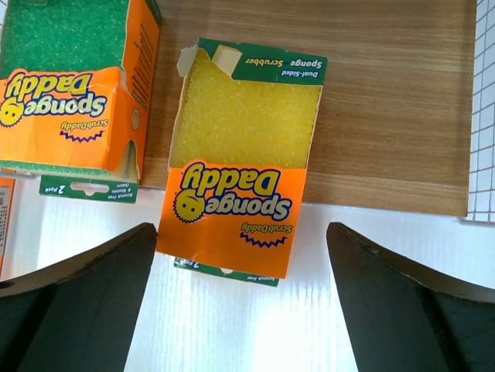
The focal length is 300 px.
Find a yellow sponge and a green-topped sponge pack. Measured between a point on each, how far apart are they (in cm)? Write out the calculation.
Yellow sponge: pixel (246, 123), depth: about 15.2 cm
Green-topped sponge pack: pixel (78, 57), depth: about 16.0 cm
Gap in the image plane: about 9.7 cm
Depth gap = 16.0 - 15.2 = 0.8 cm
Total distance = sqrt(gap in the image plane^2 + depth gap^2) = sqrt(9.7^2 + 0.8^2) = 9.7 cm
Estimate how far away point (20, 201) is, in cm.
22.0
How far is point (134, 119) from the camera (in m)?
0.178
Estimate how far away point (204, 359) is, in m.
0.206
